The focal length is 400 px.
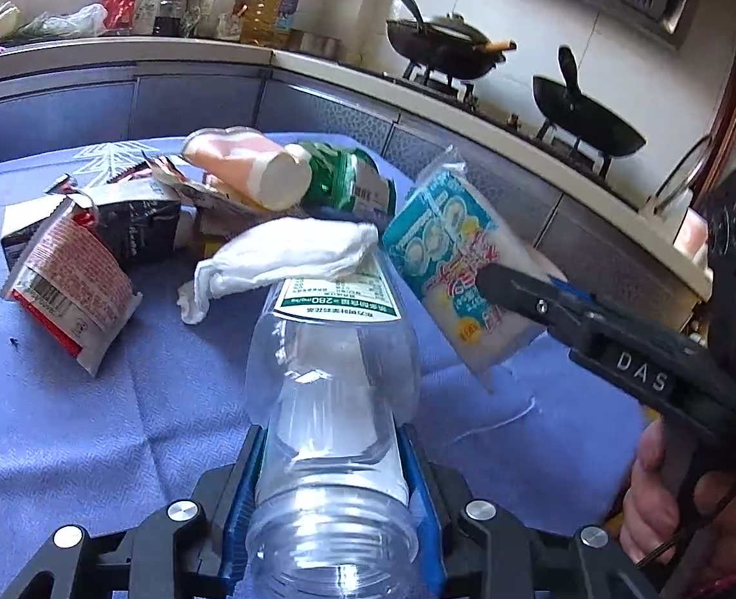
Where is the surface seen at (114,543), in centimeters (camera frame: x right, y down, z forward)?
(-5.4, 5.2, 6.0)

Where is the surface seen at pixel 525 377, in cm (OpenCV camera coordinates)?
(12.8, 6.1, 29.7)

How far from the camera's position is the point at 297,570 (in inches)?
2.84

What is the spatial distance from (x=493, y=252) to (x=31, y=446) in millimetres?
241

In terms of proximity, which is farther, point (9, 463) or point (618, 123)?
point (618, 123)

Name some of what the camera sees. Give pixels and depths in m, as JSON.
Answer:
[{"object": "pink bottle", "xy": [245, 165], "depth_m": 0.261}, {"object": "crumpled white tissue", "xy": [284, 258], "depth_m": 0.164}, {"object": "dark carton", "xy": [143, 226], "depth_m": 0.216}, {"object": "blue tablecloth", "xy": [14, 406], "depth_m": 0.131}]

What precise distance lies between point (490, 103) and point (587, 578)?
51.92 inches

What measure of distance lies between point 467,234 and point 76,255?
20.3 cm

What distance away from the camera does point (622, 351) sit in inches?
4.59

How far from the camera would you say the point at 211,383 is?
192mm

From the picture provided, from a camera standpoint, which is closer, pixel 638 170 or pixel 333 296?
pixel 333 296

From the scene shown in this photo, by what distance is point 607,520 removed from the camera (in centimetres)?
21.3

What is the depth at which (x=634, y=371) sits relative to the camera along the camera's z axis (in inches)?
4.43

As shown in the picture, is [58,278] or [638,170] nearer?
[58,278]

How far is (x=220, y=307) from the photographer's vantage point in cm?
23.6

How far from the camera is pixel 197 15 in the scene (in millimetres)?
853

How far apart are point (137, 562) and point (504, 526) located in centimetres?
7.2

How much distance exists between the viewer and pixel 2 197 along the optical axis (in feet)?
0.795
